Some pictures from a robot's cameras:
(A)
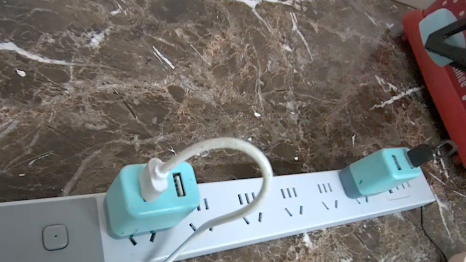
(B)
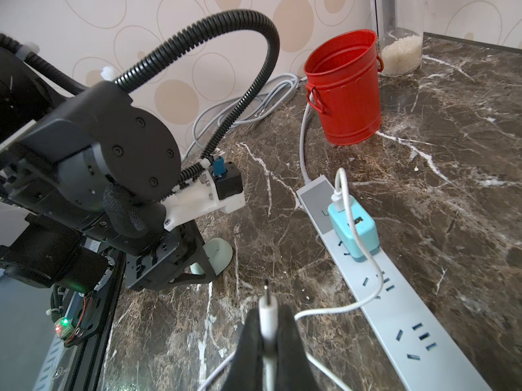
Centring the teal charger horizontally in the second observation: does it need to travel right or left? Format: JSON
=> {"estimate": "left"}
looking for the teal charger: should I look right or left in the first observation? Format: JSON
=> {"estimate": "right"}
